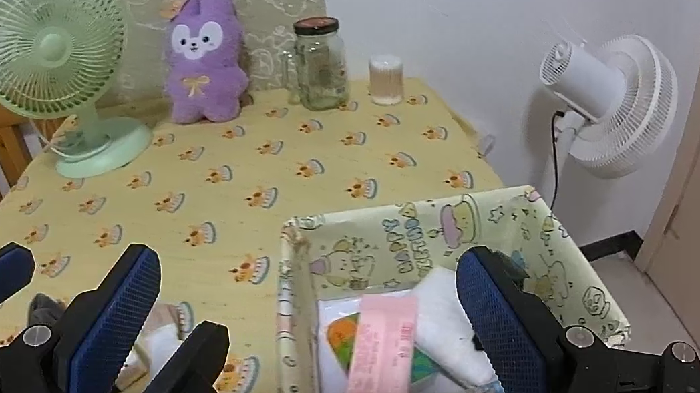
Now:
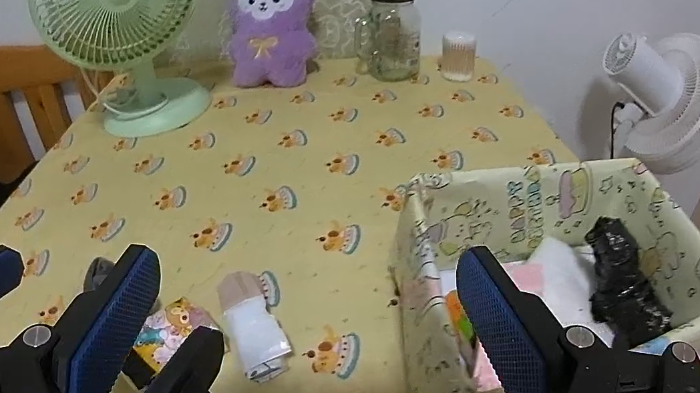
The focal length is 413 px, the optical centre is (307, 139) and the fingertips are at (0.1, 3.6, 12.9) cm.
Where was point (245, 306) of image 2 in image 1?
[158, 333]
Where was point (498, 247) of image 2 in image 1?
[387, 277]
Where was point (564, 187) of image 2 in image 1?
[446, 220]
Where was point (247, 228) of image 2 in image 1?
[171, 262]
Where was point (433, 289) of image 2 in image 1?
[283, 324]
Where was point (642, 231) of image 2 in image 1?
[535, 258]
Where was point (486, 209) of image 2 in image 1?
[364, 244]
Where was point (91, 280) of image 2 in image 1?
[32, 314]
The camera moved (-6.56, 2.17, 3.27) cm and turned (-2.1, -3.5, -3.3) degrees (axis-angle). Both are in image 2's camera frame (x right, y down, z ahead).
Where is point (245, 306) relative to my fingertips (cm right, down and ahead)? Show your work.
In image 1: (158, 333)
Lens distortion: too large to triangulate
Depth by eye ≈ 27.1 cm
Right of the camera ≈ -4.4 cm
Down from the camera ≈ 11.7 cm
Offset = (right, down, depth) − fingertips = (-4.4, 11.7, 27.1) − (0.1, 3.6, 12.9) = (-4.5, 8.1, 14.2) cm
If I closed now, would that point be between the fingertips? no
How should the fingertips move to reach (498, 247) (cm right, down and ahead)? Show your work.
In image 1: (387, 277)
Lens distortion: too large to triangulate
Depth by eye ≈ 27.2 cm
Right of the camera ≈ 14.0 cm
Down from the camera ≈ 7.9 cm
Offset = (right, down, depth) − fingertips = (14.0, 7.9, 27.2) − (0.1, 3.6, 12.9) = (13.9, 4.3, 14.3) cm
If I closed now, would that point be between the fingertips? no
